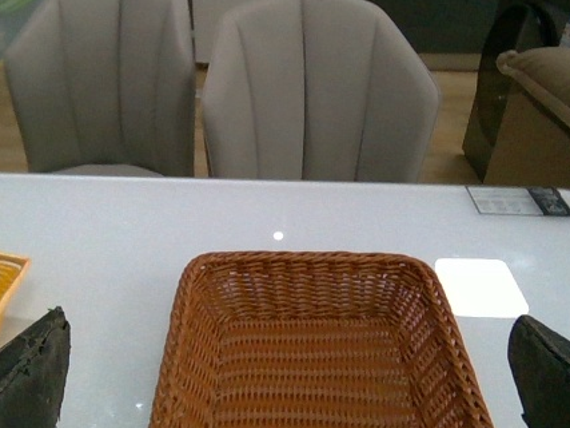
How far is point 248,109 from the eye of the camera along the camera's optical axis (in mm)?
1033

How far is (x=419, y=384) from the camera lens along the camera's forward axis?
47.9 centimetres

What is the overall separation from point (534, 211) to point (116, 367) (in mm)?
612

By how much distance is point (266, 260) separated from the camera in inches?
20.85

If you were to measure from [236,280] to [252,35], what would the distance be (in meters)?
0.61

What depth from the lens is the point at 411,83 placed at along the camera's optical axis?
103.6 cm

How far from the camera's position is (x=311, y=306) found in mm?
554

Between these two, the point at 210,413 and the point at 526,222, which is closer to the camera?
the point at 210,413

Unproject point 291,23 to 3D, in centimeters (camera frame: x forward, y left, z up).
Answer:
(100.5, -1.2, 36.0)

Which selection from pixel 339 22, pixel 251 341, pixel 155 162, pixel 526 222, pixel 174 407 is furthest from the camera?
pixel 155 162

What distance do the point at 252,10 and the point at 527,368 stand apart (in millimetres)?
984

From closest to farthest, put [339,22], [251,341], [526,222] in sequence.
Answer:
[251,341], [526,222], [339,22]

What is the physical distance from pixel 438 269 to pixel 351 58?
21.03 inches

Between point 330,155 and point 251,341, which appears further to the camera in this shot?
point 330,155

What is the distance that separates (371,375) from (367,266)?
4.14 inches

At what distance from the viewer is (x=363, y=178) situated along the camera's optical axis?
1.15m

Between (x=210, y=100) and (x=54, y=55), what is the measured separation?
0.45 metres

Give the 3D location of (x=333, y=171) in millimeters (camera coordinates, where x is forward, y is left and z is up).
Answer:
(1149, -101, 90)

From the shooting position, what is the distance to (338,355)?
20.34 inches

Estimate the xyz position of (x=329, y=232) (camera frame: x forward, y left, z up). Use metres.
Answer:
(0.715, -0.058, -0.024)

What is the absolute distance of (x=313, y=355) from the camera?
1.689 feet

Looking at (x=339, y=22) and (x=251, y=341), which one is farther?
(x=339, y=22)

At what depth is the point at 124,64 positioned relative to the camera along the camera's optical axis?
1.15 m
